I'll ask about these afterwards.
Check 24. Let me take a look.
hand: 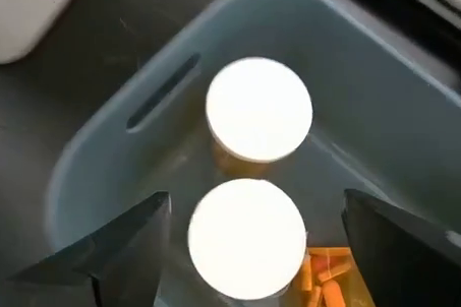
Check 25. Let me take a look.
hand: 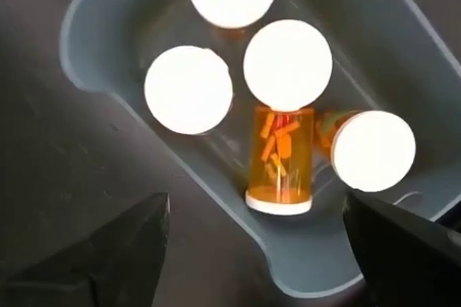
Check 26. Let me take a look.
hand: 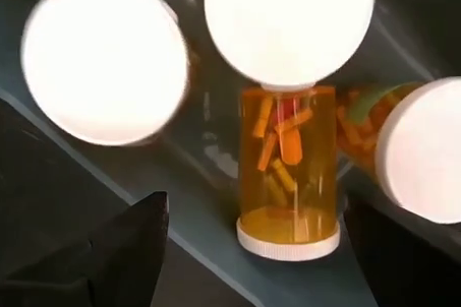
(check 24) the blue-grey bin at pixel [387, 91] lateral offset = 6.2cm right
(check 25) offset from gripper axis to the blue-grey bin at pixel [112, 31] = 7.9cm left, 5.4cm up
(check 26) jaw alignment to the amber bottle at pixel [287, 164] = 1.2cm right, 0.3cm up
